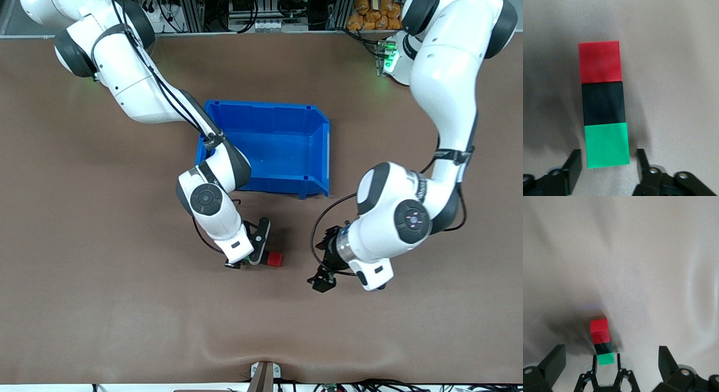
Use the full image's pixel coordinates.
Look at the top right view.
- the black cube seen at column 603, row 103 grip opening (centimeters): 3.3
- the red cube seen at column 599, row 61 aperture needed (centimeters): 3.2
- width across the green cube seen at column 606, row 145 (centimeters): 3.3
